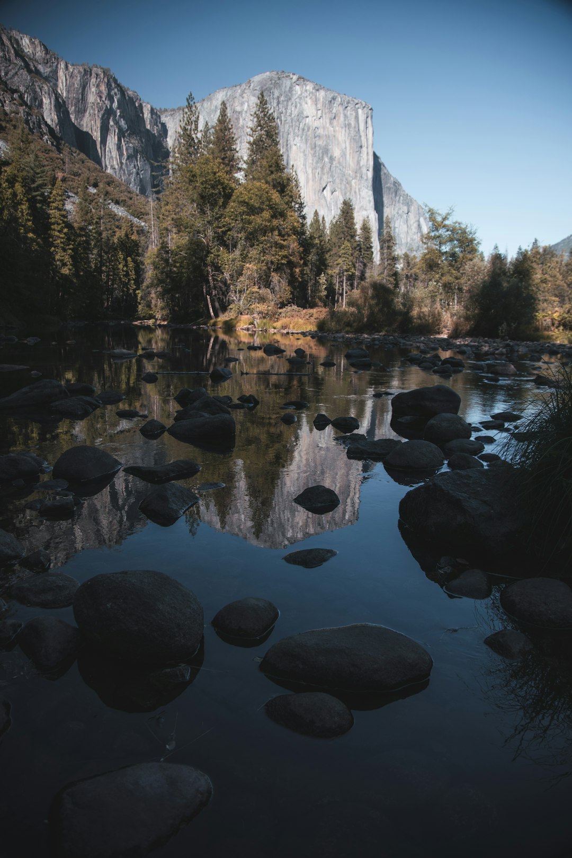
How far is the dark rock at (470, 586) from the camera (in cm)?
418.4
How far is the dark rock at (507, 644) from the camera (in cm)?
341.2
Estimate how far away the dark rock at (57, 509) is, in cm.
546.9
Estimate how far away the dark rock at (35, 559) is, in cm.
432.0
